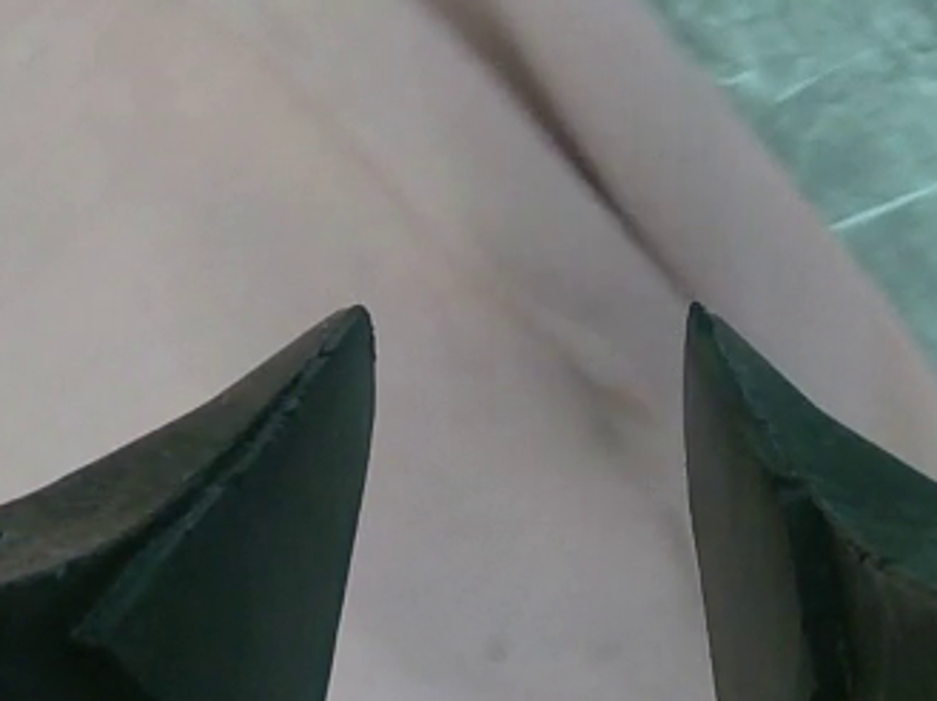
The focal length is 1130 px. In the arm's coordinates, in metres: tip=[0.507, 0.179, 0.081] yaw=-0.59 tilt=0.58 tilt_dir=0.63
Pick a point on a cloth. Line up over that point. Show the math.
Cloth: at (121, 9)
Going straight down, the gripper lands at: (464, 186)
Offset right in the image ≈ -0.056 m
Offset up in the image ≈ 0.036 m
Image right, in the arm's axes = (cos(yaw), sin(yaw)) = (cos(-0.59), sin(-0.59)) = (0.831, -0.556)
Image up, in the arm's axes = (-sin(yaw), cos(yaw)) = (0.556, 0.831)
Move = offset right · image right + offset up · image up = -0.056 · (0.831, -0.556) + 0.036 · (0.556, 0.831) = (-0.027, 0.061) m
Target = tip + move = (0.507, 0.179) + (-0.027, 0.061) = (0.480, 0.240) m
Length of the move = √((-0.027)² + 0.061²) = 0.067 m
Lined up before moving (within 0.02 m)? 0.067 ≥ 0.02, so no
